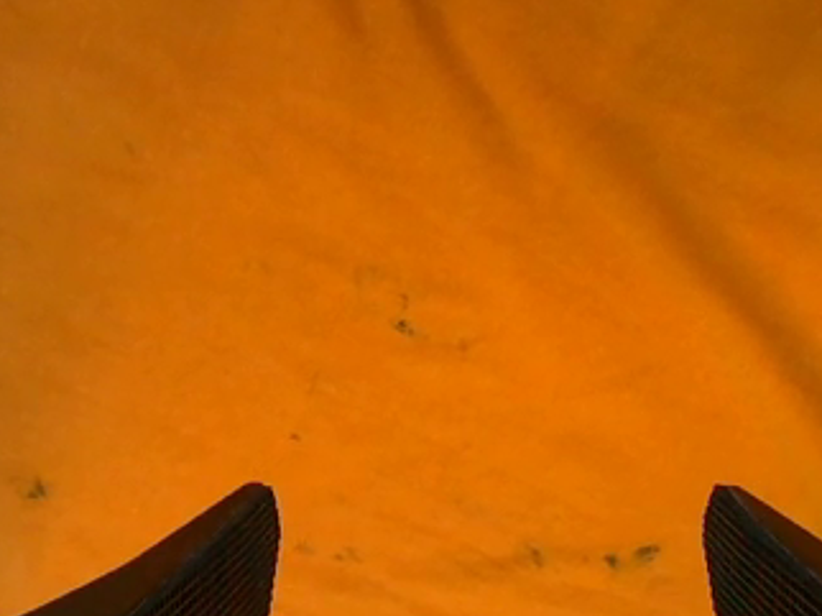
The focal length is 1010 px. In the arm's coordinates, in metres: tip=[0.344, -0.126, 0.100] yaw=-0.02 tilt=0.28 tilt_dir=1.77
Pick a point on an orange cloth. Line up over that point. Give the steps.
Orange cloth: at (488, 159)
Spot straight below the gripper: (516, 246)
Error right in the picture ≈ -0.005 m
Error up in the picture ≈ 0.020 m
Picture right, in the arm's axes = (cos(yaw), sin(yaw)) = (cos(-0.02), sin(-0.02)) = (1.000, -0.020)
Picture up, in the arm's axes = (-sin(yaw), cos(yaw)) = (0.020, 1.000)
Move = error right × picture right + error up × picture up = -0.005 × (1.000, -0.020) + 0.020 × (0.020, 1.000) = (-0.005, 0.020) m
Target = tip + move = (0.344, -0.126) + (-0.005, 0.020) = (0.339, -0.106) m
Distance to move = √((-0.005)² + 0.020²) = 0.021 m
Already lined up (within 0.02 m)? 0.021 ≥ 0.02, so no
